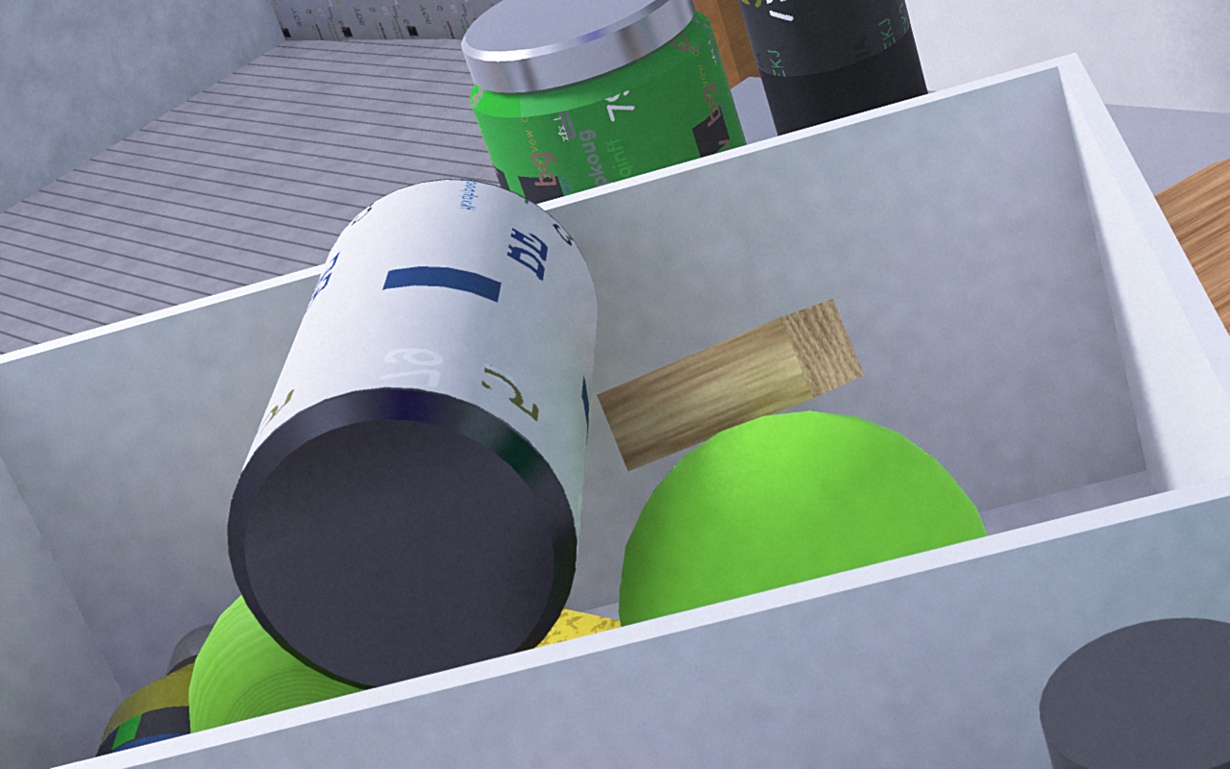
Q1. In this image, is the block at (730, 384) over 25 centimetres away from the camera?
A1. yes

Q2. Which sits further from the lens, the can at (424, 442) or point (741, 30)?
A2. point (741, 30)

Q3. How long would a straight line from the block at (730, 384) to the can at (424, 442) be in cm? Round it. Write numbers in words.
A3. eight centimetres

